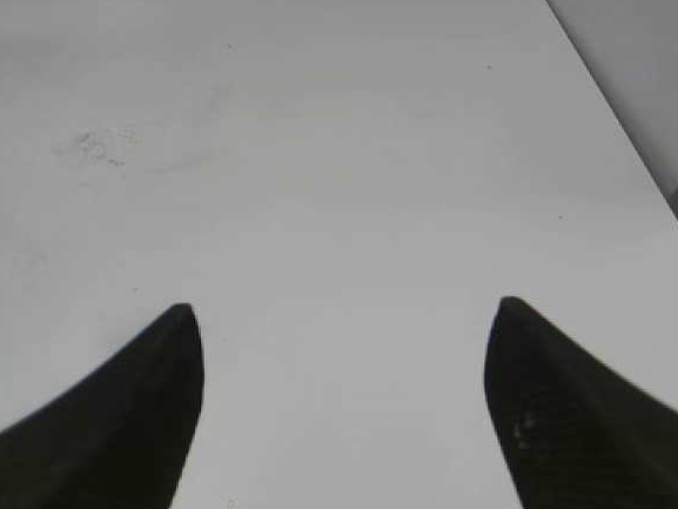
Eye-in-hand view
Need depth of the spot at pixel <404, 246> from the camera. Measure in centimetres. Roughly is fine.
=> Maybe 40 centimetres.
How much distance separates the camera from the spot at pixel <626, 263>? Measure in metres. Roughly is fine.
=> The camera is 0.39 metres from the spot at pixel <626, 263>.
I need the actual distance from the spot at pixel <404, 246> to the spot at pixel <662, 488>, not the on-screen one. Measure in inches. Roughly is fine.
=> I'd say 13 inches.
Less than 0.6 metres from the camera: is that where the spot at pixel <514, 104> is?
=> yep
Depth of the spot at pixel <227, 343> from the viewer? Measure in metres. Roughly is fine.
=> Roughly 0.36 metres.
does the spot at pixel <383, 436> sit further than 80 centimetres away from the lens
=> nope
